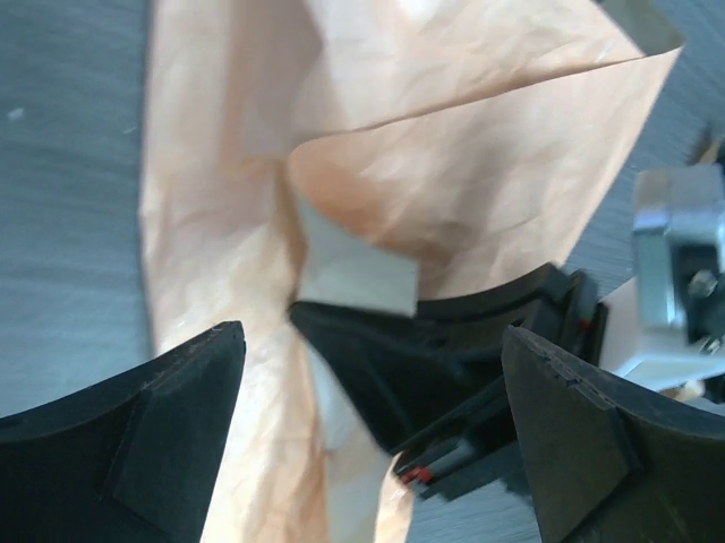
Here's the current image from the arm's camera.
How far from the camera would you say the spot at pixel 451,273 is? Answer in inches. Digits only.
10
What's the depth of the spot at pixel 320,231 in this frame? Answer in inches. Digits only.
8
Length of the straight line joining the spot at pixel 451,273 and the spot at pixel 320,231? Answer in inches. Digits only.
3
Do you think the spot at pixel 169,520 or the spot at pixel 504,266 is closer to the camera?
spot at pixel 169,520
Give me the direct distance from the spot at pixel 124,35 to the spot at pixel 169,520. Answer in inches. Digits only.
7
